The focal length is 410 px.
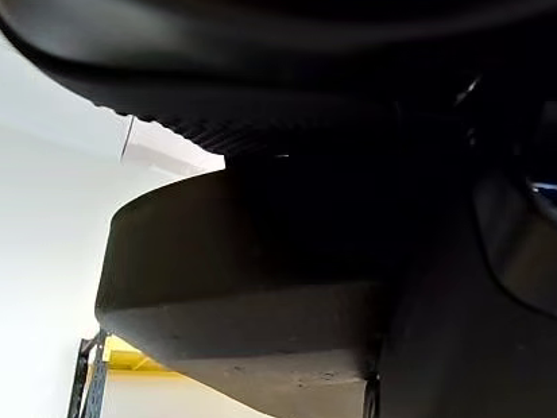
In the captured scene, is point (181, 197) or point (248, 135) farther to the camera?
point (181, 197)

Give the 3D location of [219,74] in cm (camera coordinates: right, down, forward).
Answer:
(-0.8, -1.9, 6.3)

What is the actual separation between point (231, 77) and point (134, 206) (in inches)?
2.81

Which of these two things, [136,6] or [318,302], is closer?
[136,6]

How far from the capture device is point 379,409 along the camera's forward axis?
8.7cm

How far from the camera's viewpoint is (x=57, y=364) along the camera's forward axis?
1.51 m

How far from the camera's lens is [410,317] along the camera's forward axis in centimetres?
7.5

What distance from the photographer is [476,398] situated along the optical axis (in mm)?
68

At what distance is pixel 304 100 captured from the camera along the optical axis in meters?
0.06

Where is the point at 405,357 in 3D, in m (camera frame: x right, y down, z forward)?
(0.025, 0.030, 0.077)

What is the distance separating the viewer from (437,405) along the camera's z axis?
0.236ft

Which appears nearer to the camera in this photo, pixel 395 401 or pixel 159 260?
pixel 395 401

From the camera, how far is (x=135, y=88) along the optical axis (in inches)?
2.68

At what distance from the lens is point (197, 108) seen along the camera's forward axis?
0.07 metres

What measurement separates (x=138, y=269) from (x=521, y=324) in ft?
0.30

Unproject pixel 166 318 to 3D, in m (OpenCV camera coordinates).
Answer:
(-0.028, 0.028, 0.110)

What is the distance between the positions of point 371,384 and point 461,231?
0.06 meters

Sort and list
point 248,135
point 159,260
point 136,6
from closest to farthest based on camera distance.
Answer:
1. point 136,6
2. point 248,135
3. point 159,260

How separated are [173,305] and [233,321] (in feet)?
0.05

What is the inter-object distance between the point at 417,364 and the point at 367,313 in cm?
1.7

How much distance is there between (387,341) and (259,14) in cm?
6.6

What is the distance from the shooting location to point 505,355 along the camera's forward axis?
2.50 inches

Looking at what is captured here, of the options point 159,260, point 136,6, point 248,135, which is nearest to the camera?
point 136,6
